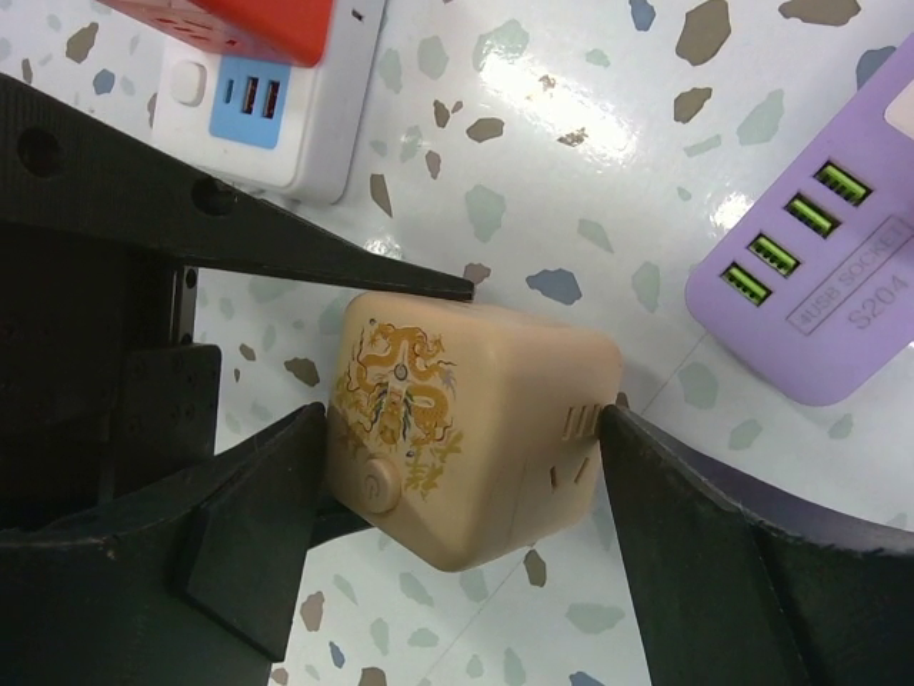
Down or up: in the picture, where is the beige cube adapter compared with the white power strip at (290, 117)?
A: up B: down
B
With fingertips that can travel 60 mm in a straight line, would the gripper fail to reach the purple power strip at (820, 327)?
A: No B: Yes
B
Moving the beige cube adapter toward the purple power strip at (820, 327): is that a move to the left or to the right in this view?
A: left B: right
B
